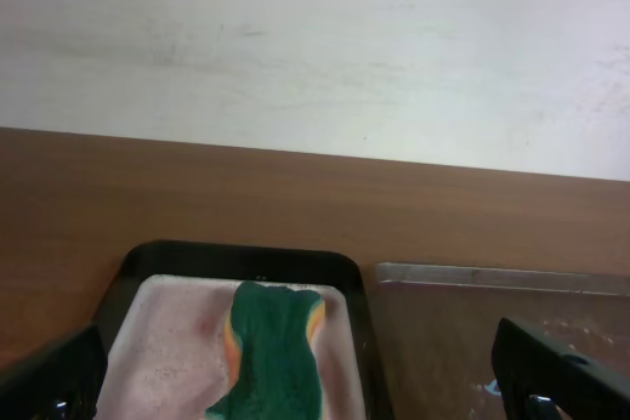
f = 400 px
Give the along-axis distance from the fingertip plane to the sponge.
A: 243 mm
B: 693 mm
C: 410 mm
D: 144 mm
D
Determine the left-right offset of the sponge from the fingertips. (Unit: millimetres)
Left by 19 mm.
